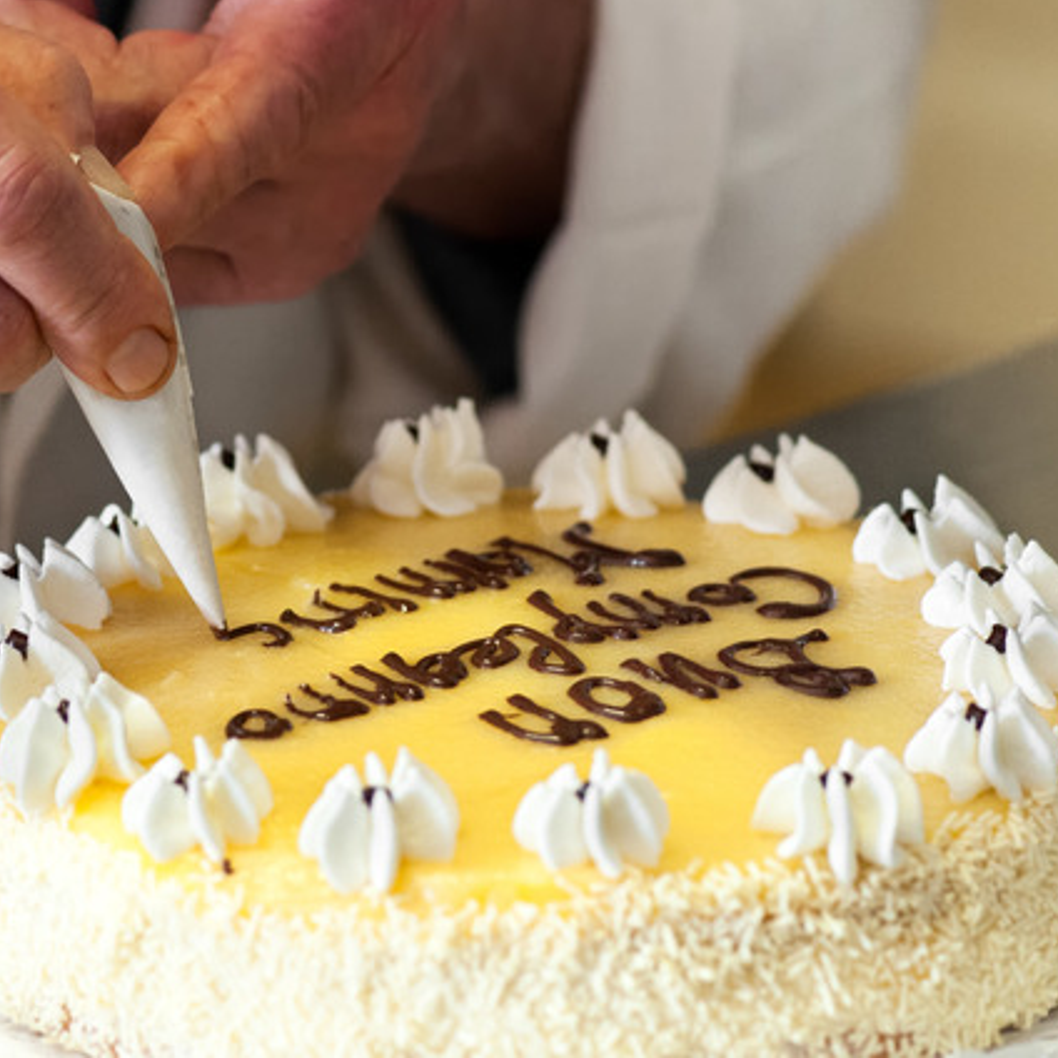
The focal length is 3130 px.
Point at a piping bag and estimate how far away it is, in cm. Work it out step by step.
Location: (153, 422)
Edges: (93, 148), (213, 627)
Span in pixels = sqrt((213 - 93)^2 + (627 - 148)^2) = 494 px
True span: about 11.0 cm
Depth = focal length * true span / span in pixels = 3130 * 11.0 / 494 = 69.7 cm
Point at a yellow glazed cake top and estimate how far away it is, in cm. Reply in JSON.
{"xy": [487, 677], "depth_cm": 70.2}
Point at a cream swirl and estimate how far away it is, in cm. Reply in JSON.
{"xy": [76, 742], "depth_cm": 65.6}
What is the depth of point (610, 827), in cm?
61.7
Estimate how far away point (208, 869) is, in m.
0.627
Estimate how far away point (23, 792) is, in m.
0.654
